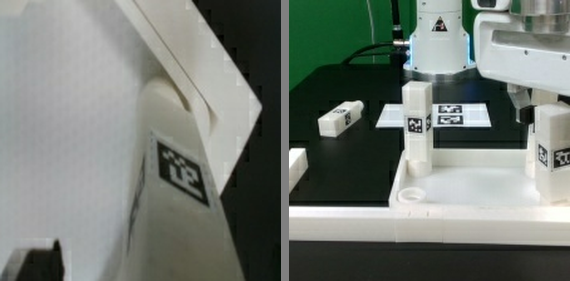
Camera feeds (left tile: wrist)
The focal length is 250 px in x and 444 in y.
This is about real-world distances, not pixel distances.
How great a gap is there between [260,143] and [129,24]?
0.114 meters

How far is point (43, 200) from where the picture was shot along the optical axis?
7.77 inches

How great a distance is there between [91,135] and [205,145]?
8.4 cm

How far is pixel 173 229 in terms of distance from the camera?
0.248 feet

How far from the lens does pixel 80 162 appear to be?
19.3 cm

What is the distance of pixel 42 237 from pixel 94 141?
61 mm

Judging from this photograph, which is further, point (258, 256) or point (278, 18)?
point (258, 256)

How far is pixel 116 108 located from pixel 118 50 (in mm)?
24

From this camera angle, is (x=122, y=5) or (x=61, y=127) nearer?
(x=122, y=5)

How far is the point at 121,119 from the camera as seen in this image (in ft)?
0.618

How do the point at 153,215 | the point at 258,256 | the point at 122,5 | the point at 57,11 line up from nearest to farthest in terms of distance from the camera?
the point at 153,215 < the point at 122,5 < the point at 57,11 < the point at 258,256

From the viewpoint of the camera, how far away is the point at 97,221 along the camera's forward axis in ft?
0.658

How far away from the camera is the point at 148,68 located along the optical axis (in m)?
0.183

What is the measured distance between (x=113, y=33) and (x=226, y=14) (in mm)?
81

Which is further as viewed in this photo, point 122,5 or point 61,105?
point 61,105

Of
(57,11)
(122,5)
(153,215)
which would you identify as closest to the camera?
(153,215)

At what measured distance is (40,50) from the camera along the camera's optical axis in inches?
7.09

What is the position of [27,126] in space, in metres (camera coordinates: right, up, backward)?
(-0.083, 0.006, -0.188)

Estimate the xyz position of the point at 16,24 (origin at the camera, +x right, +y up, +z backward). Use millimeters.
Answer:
(-86, 45, -177)

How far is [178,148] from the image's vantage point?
0.117 m

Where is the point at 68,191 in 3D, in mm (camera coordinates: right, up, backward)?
(-55, -22, -196)

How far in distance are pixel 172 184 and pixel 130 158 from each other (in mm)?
102

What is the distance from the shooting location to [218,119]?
0.161 metres
